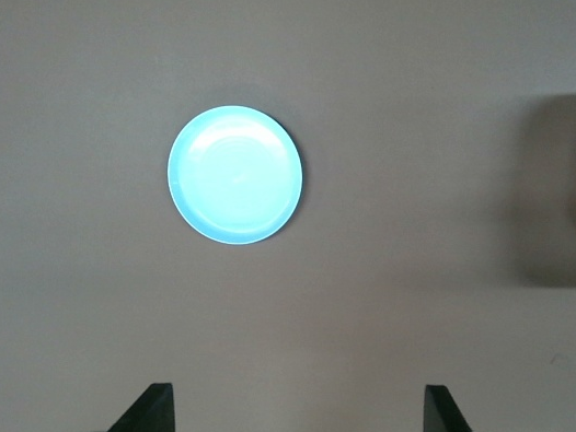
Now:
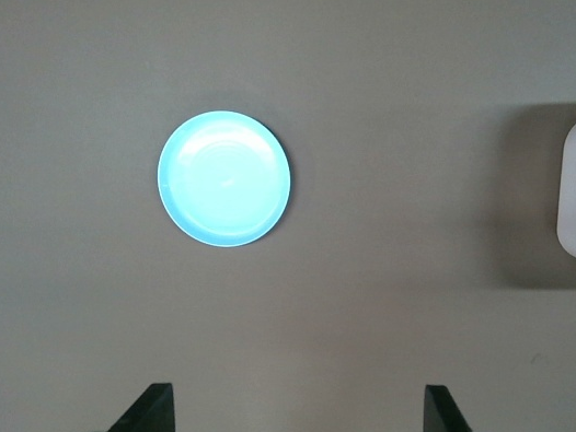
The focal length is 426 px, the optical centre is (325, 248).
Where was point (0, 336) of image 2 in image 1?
[15, 332]
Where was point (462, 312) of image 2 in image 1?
[479, 311]
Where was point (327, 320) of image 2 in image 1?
[340, 319]
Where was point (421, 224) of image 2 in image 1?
[436, 221]
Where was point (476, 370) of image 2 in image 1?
[494, 370]
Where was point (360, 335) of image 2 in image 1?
[374, 334]
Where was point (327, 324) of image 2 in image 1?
[340, 322]
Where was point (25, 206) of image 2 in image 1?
[38, 203]
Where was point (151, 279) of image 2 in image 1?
[162, 276]
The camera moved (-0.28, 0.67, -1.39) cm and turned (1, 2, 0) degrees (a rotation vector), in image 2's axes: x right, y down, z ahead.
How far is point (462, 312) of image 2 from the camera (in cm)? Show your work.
Same point in image 1: (479, 311)
Lens distortion: small
Without the rotation = (479, 311) rotated by (-1, -2, 0) degrees = (463, 318)
Parallax in y = 318 − 312 = 6 px, too small to triangulate
Depth by eye ≈ 62.4 cm
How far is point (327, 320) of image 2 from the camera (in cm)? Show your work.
Same point in image 1: (340, 319)
Lens distortion: small
Without the rotation = (340, 319) rotated by (-1, -2, 0) degrees = (325, 327)
Parallax in y = 327 − 320 = 7 px, too small to triangulate
Depth by eye ≈ 63.4 cm
